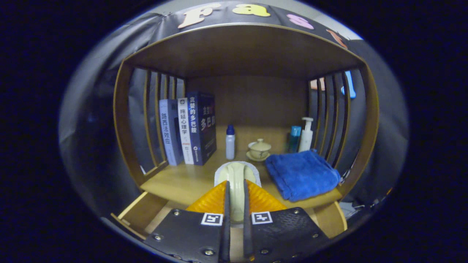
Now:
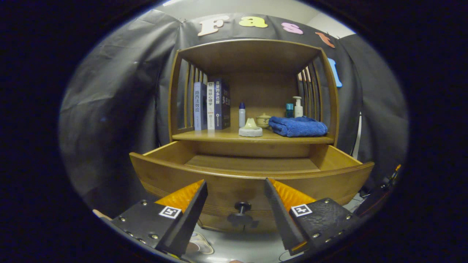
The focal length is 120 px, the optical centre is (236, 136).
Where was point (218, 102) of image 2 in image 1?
[194, 130]
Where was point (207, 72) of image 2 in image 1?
[183, 76]
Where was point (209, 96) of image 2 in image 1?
[182, 120]
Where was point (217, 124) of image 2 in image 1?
[196, 158]
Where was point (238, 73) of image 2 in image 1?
[227, 77]
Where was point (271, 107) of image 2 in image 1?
[270, 127]
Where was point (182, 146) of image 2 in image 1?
[154, 199]
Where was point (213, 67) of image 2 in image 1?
[189, 70]
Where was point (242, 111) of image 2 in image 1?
[230, 138]
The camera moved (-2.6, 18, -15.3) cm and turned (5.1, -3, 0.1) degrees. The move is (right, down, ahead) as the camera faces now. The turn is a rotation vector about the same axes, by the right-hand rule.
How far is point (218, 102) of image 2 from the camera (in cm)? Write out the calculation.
In image 1: (194, 130)
Lens distortion: too large to triangulate
Estimated depth ≈ 50.1 cm
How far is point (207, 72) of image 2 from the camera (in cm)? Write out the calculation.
In image 1: (183, 76)
Lens distortion: too large to triangulate
Estimated depth ≈ 57.8 cm
